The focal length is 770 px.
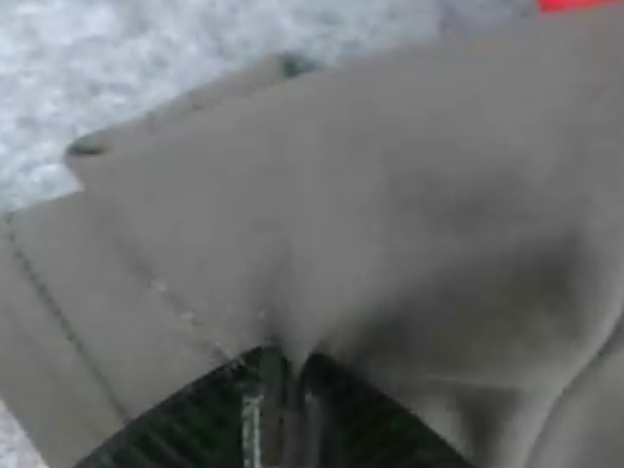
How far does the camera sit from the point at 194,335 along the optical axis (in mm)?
122

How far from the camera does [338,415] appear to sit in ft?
0.361

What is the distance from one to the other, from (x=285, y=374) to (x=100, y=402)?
1.37 inches

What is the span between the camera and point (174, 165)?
103 millimetres

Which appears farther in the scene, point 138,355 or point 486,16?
point 138,355

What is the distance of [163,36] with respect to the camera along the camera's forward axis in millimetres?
99

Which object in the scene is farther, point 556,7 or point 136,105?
point 136,105

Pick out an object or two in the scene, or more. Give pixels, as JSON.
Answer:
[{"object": "dark olive shirt", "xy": [458, 213]}]

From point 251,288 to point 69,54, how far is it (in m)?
0.040

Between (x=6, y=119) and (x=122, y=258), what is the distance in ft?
0.085

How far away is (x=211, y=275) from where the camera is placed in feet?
0.368

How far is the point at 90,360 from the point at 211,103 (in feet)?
0.175

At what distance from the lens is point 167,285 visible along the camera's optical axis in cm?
11.8

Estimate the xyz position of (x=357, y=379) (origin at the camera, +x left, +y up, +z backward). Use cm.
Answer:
(-0.7, -2.2, -11.6)

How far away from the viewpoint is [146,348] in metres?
0.127

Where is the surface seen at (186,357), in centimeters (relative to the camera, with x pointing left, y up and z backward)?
(2.0, -2.0, -12.5)

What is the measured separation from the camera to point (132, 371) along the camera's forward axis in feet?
0.426

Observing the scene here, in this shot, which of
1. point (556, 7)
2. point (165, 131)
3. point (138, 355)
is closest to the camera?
point (556, 7)
